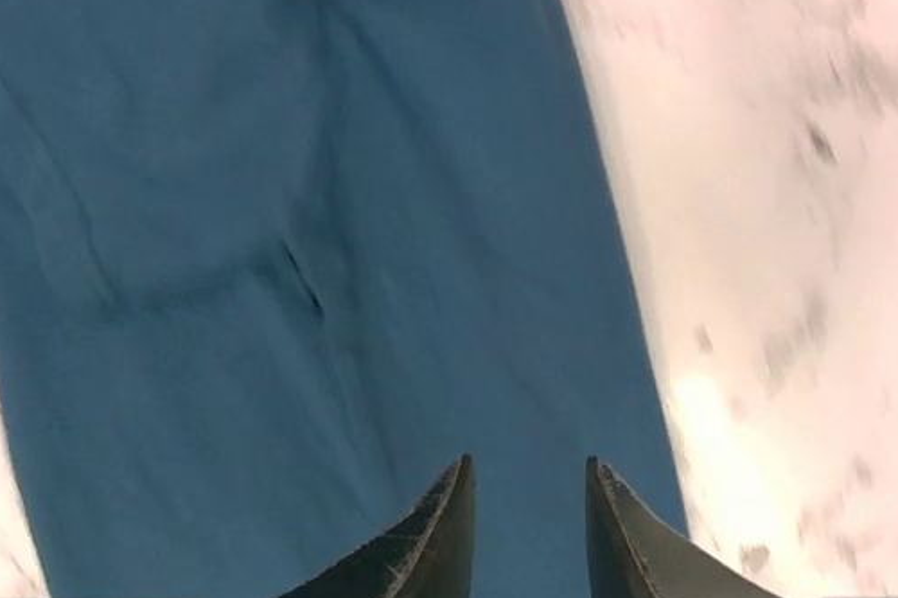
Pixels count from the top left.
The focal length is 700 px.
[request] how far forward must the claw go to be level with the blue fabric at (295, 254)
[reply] 11.0 cm
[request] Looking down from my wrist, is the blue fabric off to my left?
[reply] Yes
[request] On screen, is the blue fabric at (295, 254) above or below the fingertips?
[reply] Above
